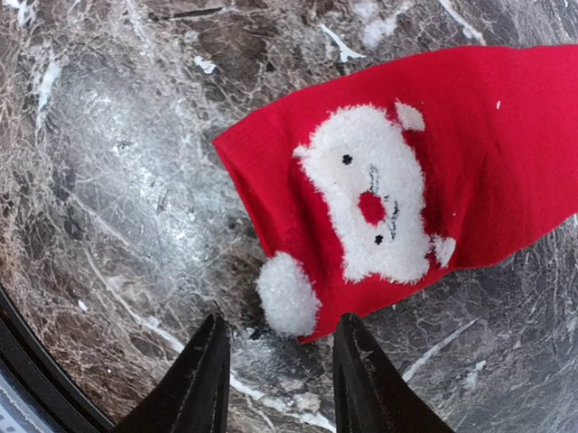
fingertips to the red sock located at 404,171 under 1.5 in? No
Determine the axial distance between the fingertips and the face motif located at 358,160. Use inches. 1.4 in from the fingertips.
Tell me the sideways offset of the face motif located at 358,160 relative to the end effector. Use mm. That's 22 mm to the right.
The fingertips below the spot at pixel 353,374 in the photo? No.
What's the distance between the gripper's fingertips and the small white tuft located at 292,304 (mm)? Distance is 7 mm.
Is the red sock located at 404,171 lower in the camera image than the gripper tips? No.
